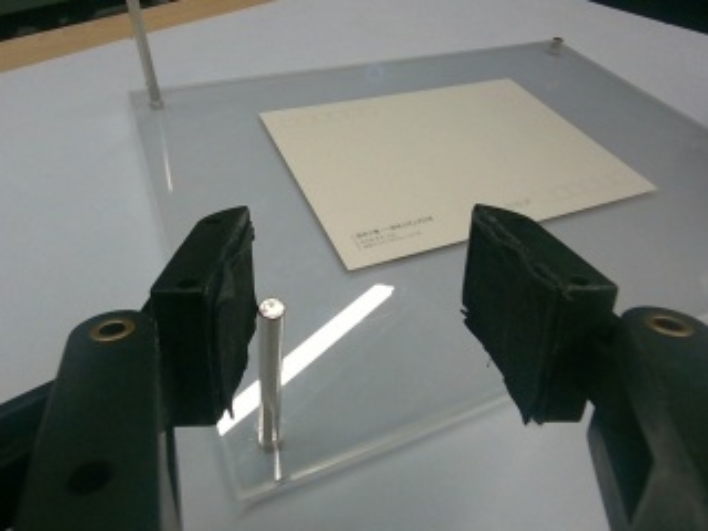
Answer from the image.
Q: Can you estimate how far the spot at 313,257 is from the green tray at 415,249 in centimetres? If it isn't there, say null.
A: null
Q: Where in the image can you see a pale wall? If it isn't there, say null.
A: null
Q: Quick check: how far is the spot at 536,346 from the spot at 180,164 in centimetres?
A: About 21.7 cm
